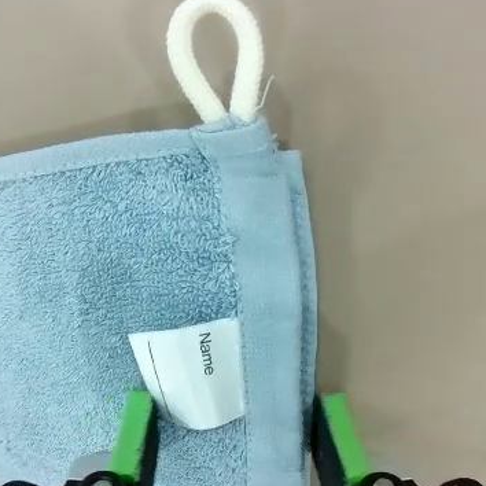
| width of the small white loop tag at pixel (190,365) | 2.7 cm |
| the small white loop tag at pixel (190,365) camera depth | 13.2 cm |
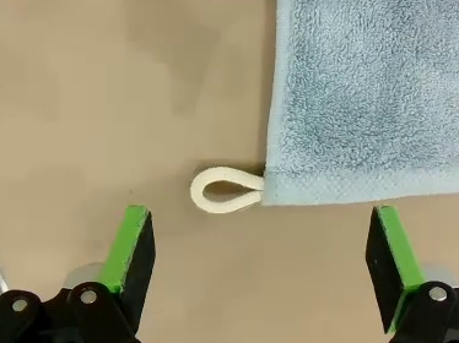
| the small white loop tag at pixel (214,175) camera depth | 18.7 cm |
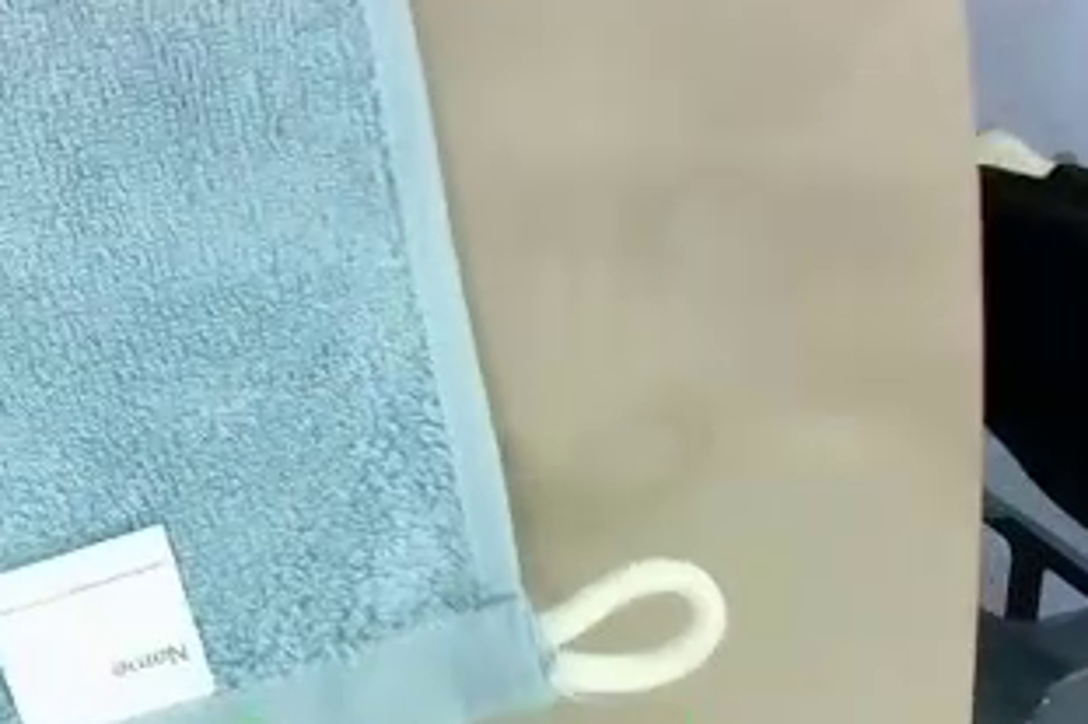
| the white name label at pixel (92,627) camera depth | 20.2 cm |
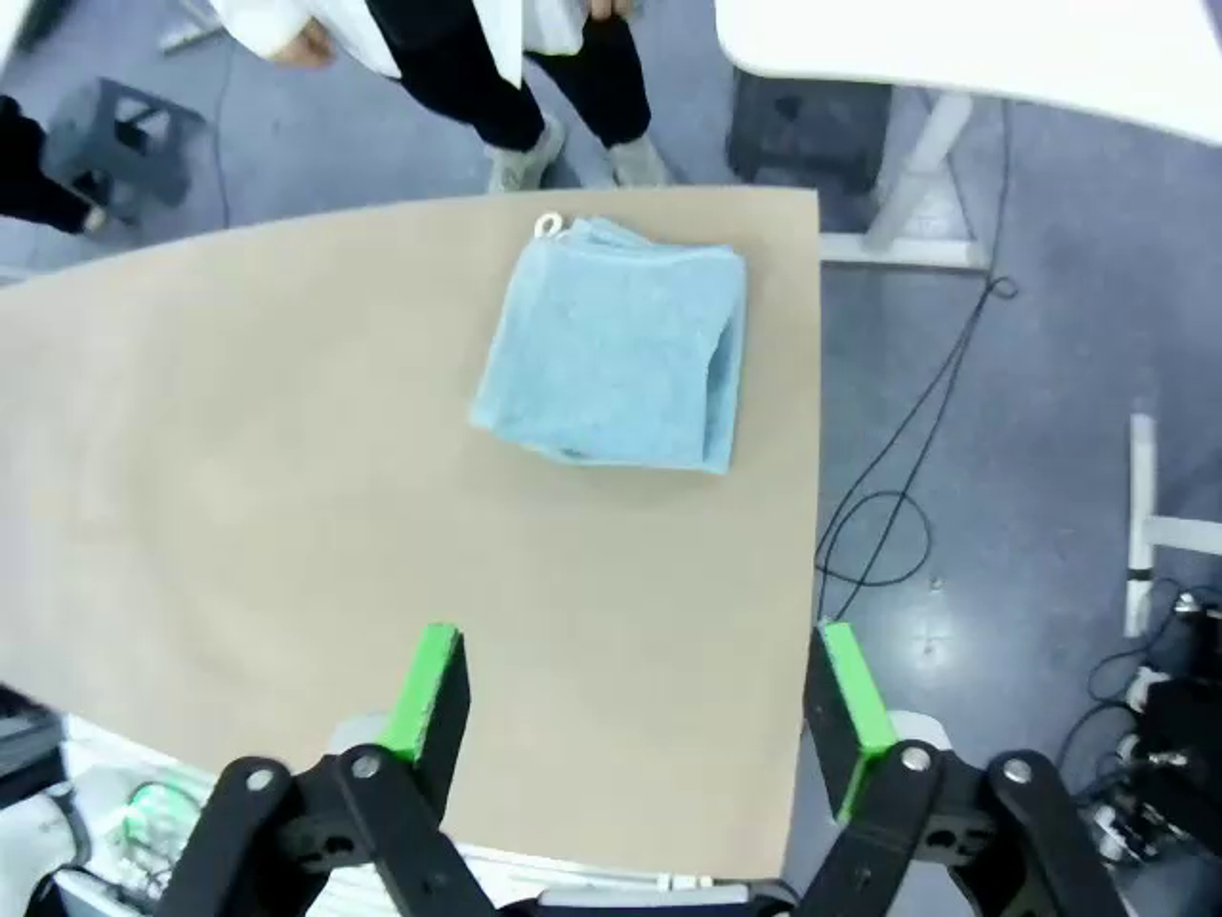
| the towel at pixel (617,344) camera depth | 52.0 cm |
